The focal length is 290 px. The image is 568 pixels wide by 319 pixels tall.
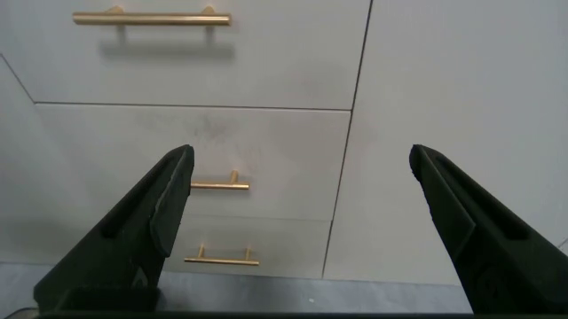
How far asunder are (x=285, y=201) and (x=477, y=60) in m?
0.296

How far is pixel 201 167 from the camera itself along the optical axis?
401mm

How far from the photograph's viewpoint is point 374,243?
0.524 meters

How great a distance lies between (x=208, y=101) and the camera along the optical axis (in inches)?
12.80

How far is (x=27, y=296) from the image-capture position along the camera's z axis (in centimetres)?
72.6

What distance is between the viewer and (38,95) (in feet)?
1.069

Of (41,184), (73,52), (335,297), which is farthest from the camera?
(335,297)

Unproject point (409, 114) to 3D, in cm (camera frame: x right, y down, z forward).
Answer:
(14.4, -5.0, 32.8)

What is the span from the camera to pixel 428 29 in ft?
0.854

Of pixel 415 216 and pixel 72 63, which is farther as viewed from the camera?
pixel 415 216

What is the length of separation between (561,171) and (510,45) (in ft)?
0.794

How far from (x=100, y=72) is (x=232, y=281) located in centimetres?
57.1

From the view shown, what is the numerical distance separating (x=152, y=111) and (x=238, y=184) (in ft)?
0.470

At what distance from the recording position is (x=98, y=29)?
272 millimetres

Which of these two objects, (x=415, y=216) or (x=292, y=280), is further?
(x=292, y=280)

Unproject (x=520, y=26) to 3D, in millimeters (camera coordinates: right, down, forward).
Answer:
(210, -118, 253)

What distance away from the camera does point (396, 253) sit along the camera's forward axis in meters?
0.552
